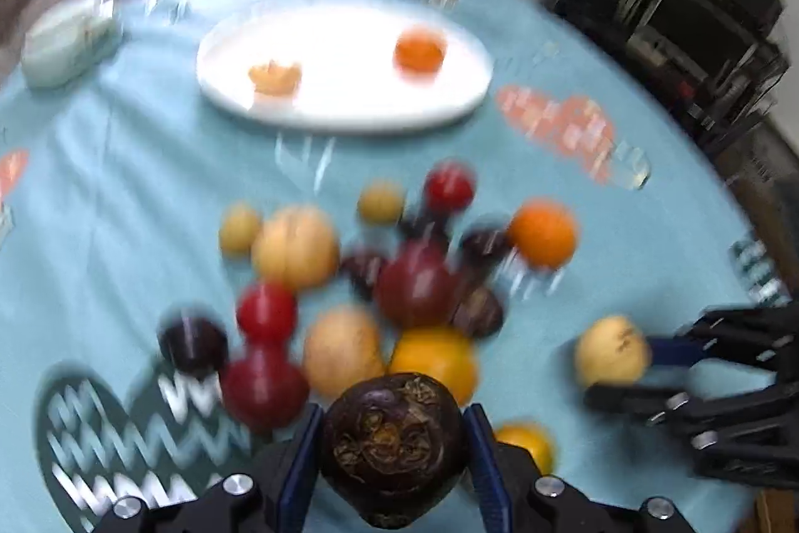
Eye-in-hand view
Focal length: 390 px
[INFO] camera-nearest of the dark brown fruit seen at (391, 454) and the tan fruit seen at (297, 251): The dark brown fruit
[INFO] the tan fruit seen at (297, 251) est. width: 4 centimeters
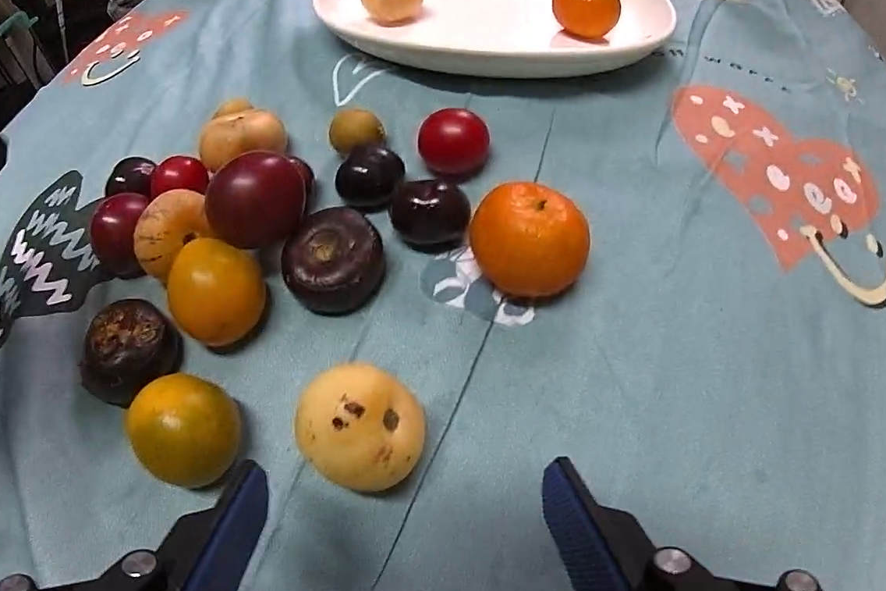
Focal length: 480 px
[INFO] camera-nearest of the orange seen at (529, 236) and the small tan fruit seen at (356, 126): The orange
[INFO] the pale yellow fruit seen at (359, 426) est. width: 4 centimeters
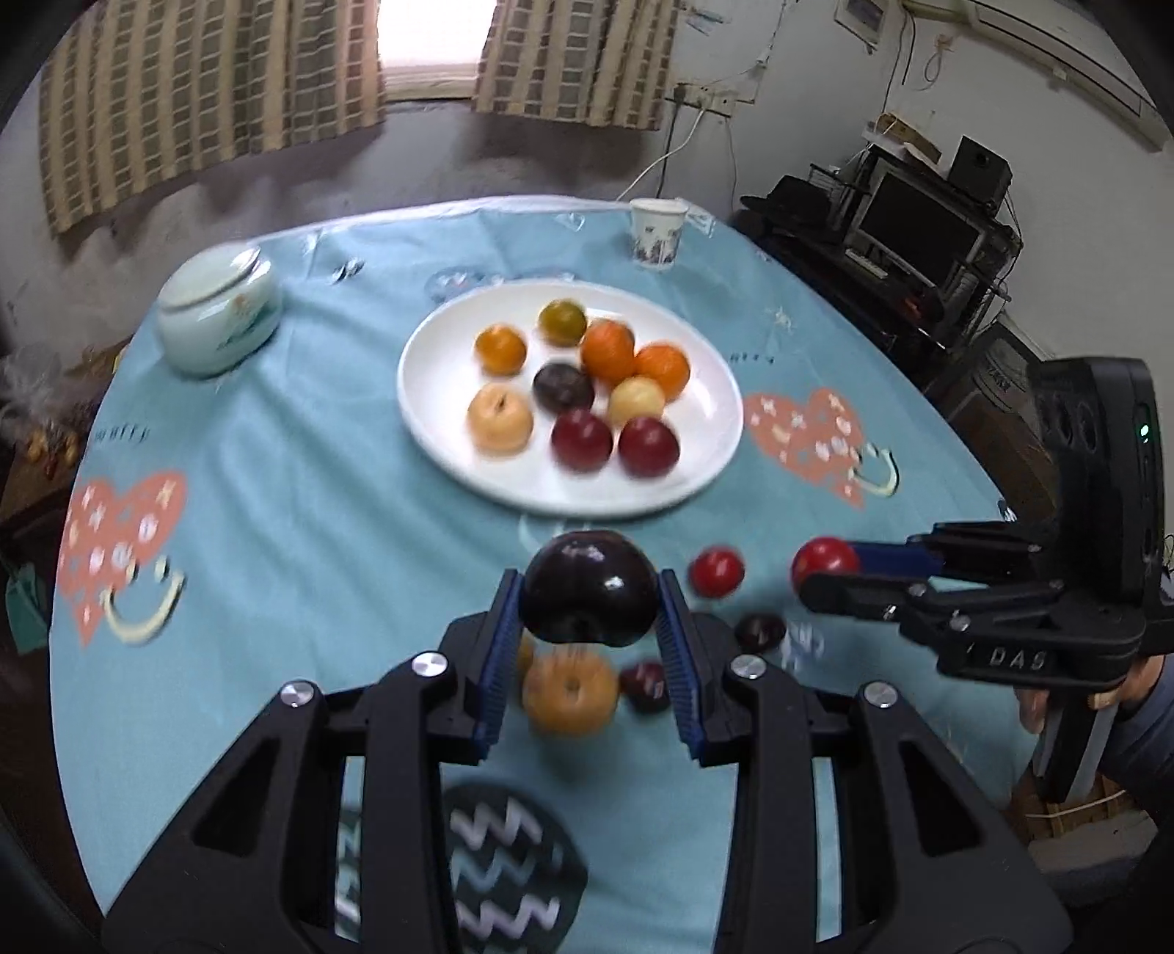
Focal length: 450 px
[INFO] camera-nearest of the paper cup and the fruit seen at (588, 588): The fruit
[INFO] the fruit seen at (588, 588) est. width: 3 centimeters
